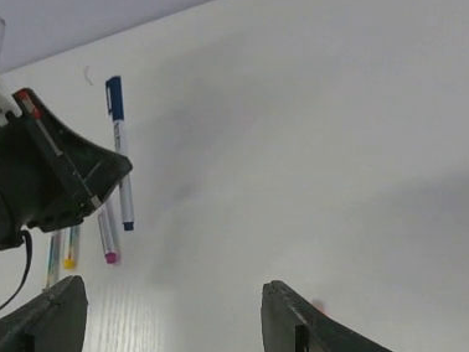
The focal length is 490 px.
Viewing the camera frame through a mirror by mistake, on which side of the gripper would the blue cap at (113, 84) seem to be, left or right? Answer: right
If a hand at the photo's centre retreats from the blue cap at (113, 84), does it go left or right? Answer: right
